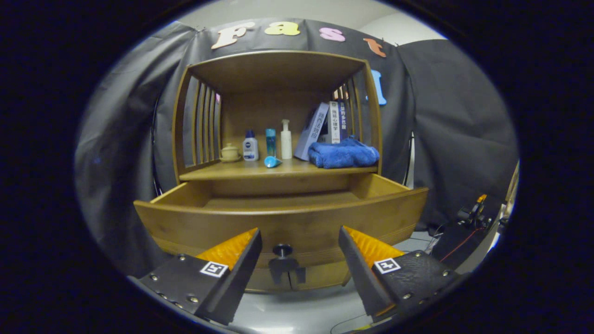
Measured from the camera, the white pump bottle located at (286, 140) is 23.7 in away.
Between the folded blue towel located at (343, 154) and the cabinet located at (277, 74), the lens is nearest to the folded blue towel.
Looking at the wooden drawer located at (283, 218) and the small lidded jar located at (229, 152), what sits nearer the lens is the wooden drawer.
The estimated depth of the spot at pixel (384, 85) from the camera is 28.8 in.
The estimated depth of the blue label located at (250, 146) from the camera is 22.0 in.
